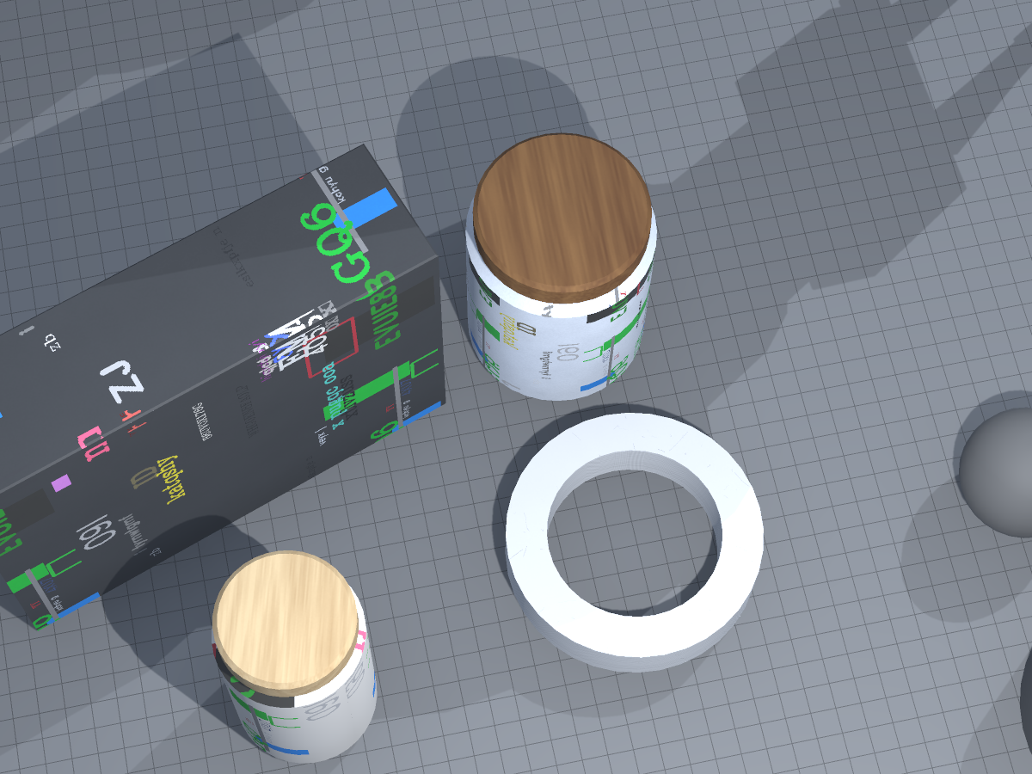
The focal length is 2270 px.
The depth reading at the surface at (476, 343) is 40.2 inches.
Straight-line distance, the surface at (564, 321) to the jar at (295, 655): 7.3 inches.
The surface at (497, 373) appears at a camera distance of 40.1 inches.
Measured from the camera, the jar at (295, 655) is 33.9 inches away.
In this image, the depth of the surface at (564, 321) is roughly 37.1 inches.
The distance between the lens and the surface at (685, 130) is 42.7 inches.
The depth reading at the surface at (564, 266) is 36.5 inches.
